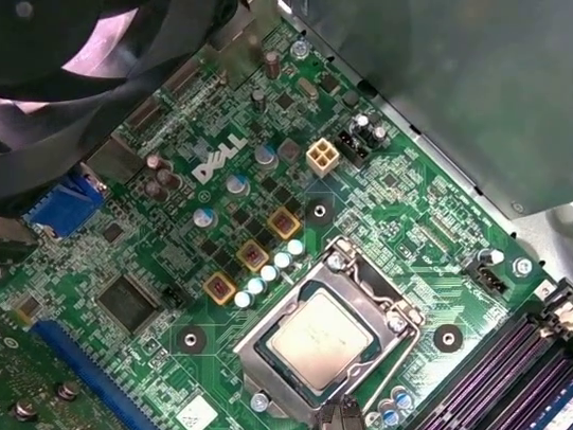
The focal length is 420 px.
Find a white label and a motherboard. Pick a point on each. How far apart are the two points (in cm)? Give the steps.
White label: pixel (195, 417), depth ≈ 17.1 cm
Motherboard: pixel (289, 260), depth ≈ 17.0 cm
Gap in the image plane ≈ 7.5 cm
Depth gap = 17.1 − 17.0 = 0.1 cm
Straight-line distance = √(gap in the image plane² + depth gap²) = √(7.5² + 0.1²) = 7.5 cm
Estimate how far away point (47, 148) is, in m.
0.118
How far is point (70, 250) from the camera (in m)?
0.175
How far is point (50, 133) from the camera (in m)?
0.119
